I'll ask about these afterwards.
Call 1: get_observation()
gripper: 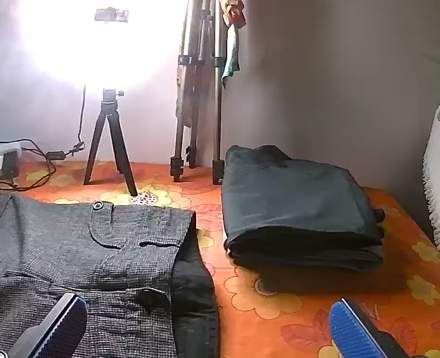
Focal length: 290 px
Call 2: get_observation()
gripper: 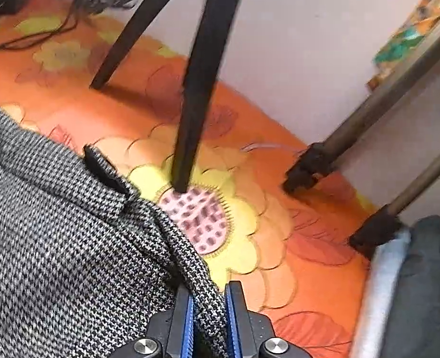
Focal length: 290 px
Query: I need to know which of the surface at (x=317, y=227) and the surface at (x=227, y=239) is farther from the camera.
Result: surface at (x=317, y=227)
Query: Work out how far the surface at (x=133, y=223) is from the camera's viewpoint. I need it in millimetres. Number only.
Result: 135
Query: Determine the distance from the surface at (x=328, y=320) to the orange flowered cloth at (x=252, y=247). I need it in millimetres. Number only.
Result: 85
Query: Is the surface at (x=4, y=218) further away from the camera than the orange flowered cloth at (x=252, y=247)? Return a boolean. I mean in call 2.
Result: False
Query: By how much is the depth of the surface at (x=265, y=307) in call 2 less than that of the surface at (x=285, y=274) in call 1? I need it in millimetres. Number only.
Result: 206
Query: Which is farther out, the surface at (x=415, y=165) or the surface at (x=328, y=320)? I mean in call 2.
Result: surface at (x=415, y=165)
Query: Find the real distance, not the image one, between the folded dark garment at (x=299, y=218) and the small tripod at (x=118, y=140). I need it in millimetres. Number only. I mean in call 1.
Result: 352
